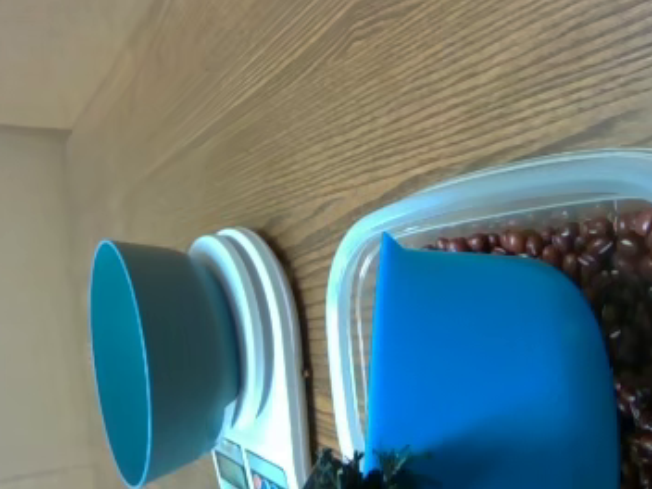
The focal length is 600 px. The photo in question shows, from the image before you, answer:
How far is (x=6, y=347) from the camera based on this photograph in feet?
3.639

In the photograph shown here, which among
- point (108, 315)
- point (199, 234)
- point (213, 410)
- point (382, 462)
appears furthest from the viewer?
point (199, 234)

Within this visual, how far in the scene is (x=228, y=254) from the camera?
0.407 m

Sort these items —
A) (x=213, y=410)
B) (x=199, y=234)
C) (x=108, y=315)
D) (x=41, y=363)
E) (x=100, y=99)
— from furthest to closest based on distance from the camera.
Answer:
(x=41, y=363) → (x=100, y=99) → (x=199, y=234) → (x=108, y=315) → (x=213, y=410)

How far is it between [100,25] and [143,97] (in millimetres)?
95

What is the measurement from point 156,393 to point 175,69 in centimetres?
36.1

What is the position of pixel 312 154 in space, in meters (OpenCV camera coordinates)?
(-0.008, -0.056, 0.380)

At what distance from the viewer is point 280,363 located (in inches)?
15.24

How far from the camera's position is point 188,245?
594mm

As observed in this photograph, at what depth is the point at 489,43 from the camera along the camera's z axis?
0.249 m

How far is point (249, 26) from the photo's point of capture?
45.3 cm

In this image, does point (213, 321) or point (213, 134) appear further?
point (213, 134)

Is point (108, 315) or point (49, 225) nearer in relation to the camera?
point (108, 315)

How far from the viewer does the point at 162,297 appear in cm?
36.4

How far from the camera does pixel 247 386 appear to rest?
0.389 meters

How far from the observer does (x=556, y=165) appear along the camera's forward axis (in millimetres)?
145

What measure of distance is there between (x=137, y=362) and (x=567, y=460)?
1.424ft

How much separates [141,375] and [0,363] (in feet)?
2.481

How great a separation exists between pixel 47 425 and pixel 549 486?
1.201 meters

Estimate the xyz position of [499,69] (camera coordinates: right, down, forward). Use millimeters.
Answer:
(72, -72, 246)

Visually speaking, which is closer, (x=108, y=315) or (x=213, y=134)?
(x=108, y=315)

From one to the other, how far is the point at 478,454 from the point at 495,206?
82mm

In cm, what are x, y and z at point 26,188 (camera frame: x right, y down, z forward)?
(-53.7, -10.1, 113.7)
